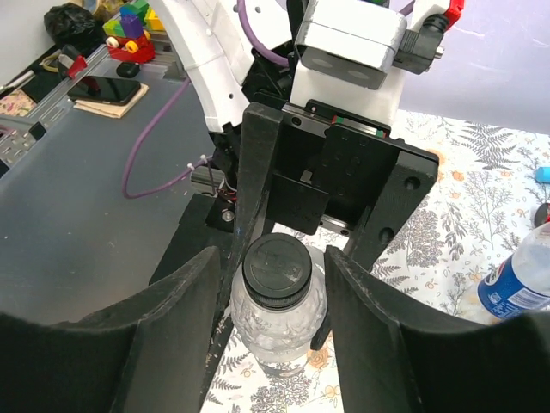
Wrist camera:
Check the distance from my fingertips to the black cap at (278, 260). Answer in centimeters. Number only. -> 1.0
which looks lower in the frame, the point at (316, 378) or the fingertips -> the point at (316, 378)
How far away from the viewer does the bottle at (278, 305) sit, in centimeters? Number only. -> 14.1
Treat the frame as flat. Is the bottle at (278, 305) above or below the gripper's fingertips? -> below
